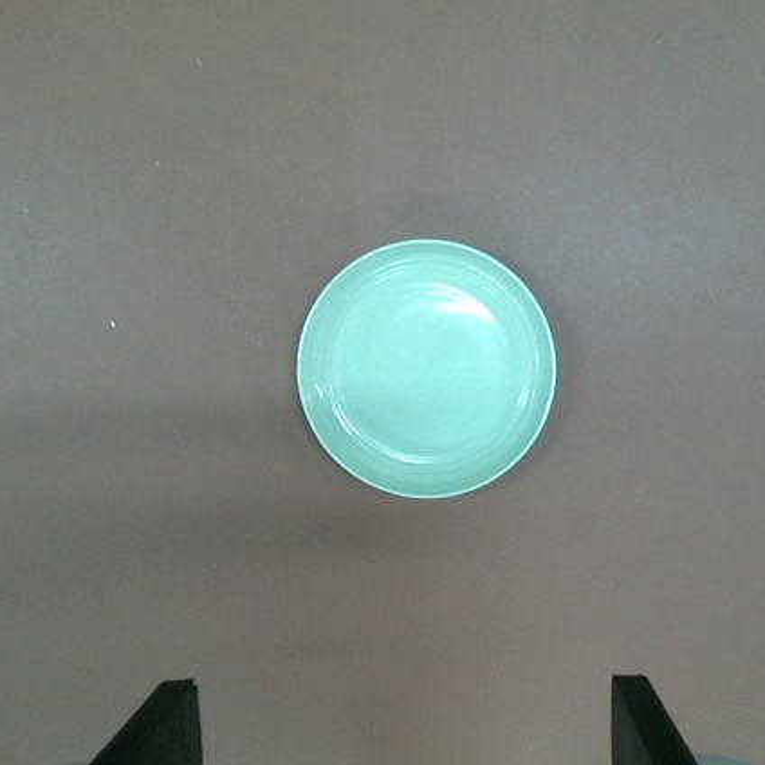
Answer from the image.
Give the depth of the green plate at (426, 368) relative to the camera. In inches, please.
21.7 in
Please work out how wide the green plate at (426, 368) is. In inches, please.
7.8 in
